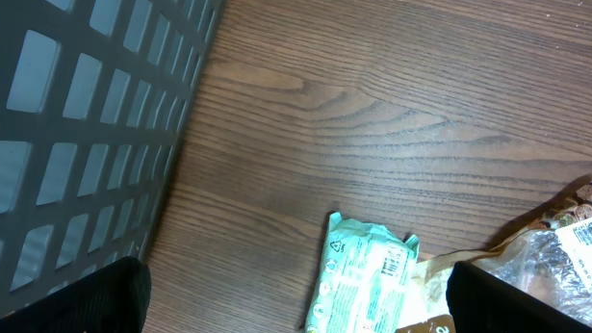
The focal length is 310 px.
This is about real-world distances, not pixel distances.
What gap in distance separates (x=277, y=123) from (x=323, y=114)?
42 millimetres

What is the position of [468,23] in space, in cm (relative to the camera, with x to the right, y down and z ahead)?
(15.0, -12.5, 27.1)

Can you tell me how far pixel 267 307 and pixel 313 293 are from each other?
4.5 centimetres

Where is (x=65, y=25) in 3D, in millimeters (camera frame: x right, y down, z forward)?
(-91, -56, 121)

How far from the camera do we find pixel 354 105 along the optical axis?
0.279 metres

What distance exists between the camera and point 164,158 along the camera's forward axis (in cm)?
25.9

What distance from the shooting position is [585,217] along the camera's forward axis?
0.779ft

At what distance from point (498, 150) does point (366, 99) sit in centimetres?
12.3

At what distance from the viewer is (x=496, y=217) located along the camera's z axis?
27.3 cm

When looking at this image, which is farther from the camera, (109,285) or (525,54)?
(525,54)

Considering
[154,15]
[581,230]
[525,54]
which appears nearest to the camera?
[154,15]

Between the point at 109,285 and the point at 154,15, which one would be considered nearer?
the point at 109,285

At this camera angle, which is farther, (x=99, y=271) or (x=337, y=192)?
(x=337, y=192)

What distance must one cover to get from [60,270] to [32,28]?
0.124m

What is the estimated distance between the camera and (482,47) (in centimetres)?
27.1

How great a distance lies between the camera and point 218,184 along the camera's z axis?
0.944 feet

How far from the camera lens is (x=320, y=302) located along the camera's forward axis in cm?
25.8

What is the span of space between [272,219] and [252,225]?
2.0cm

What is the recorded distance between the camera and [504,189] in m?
0.272

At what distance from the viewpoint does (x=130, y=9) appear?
15.7cm

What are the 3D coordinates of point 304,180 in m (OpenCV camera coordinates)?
(0.008, 0.013, 0.283)

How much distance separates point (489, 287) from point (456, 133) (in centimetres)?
22.6

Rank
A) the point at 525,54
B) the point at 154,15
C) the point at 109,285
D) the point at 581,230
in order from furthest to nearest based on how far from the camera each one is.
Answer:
1. the point at 525,54
2. the point at 581,230
3. the point at 154,15
4. the point at 109,285
